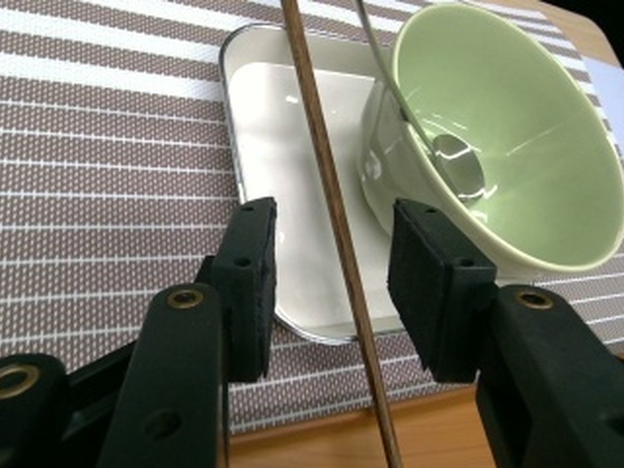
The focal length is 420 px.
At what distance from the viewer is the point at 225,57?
184 mm

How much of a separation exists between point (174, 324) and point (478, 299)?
5.4cm

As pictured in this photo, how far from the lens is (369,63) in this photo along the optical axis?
23.3cm

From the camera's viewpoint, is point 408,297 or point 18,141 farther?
point 18,141

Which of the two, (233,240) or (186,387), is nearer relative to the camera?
(186,387)

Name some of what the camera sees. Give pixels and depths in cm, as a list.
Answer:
- shallow white rectangular dish (283, 137): 19.8 cm
- pale green bowl (515, 147): 22.1 cm
- metal spoon (453, 162): 21.4 cm
- striped placemat (39, 166): 14.9 cm

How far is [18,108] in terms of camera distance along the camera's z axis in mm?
153

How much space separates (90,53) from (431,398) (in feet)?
0.653

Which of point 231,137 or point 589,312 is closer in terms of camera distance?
point 231,137

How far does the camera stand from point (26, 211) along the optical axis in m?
0.142

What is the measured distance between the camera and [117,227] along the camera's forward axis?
0.154 m

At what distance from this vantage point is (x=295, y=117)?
0.206 m

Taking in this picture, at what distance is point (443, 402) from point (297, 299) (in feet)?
0.241

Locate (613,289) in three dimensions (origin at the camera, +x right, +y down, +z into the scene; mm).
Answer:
(188, 35, 265)

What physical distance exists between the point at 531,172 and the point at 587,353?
17.8 centimetres

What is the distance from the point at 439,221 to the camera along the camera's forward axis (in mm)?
97

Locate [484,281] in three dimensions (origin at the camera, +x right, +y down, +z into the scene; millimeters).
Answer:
(32, 9, 78)

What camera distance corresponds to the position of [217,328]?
6.7 centimetres
